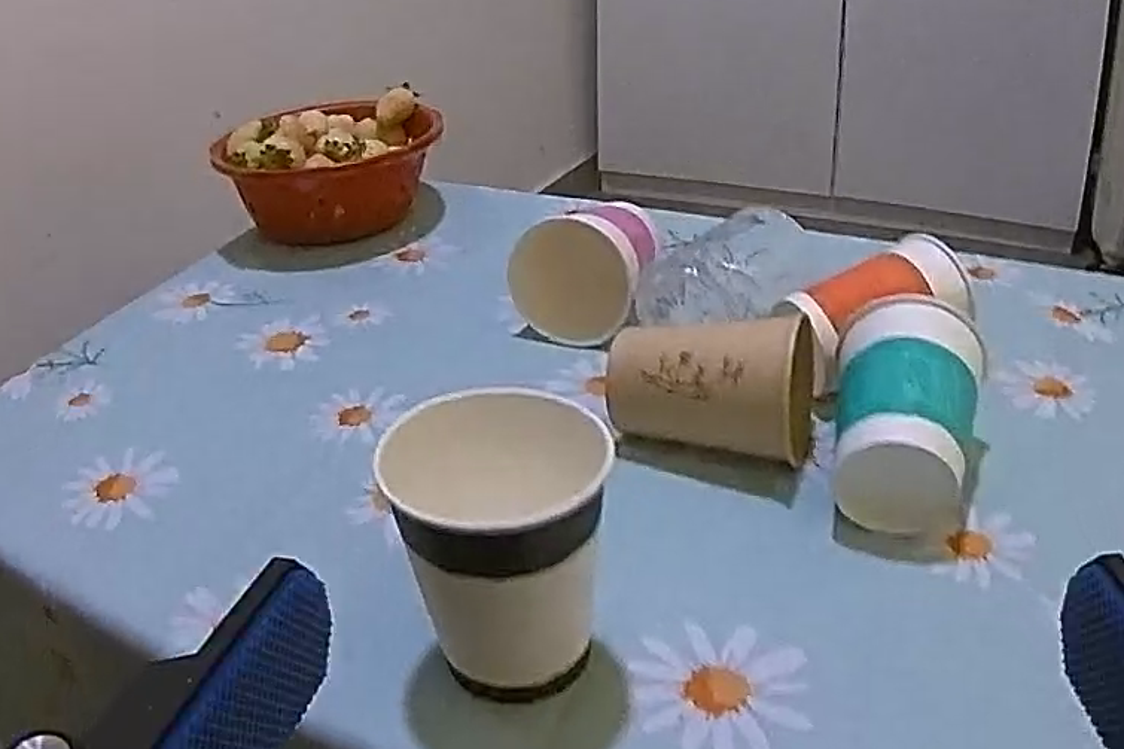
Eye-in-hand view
**Question:** How far away does the teal-banded cup sit from the point where this was shot?
[A] 179 mm
[B] 1830 mm
[C] 843 mm
[D] 388 mm
**Answer:** [D]

**Question:** narrower than 100 mm, the teal-banded cup?
[A] Yes
[B] No
**Answer:** [A]

